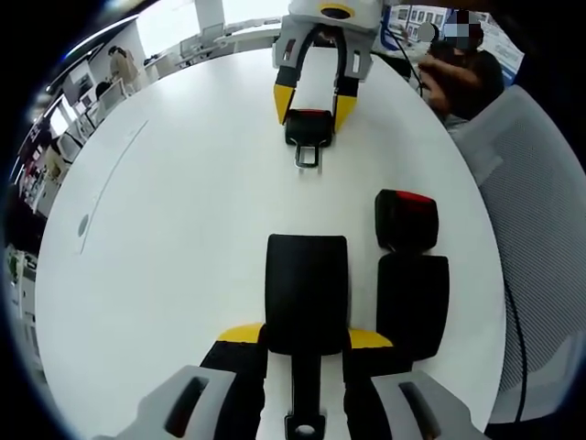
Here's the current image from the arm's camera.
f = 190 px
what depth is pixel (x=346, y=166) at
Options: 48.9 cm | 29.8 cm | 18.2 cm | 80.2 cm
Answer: 18.2 cm
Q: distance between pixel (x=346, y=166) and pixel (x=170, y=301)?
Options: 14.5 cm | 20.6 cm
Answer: 20.6 cm
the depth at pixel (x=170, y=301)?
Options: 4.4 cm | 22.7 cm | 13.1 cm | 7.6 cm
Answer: 13.1 cm
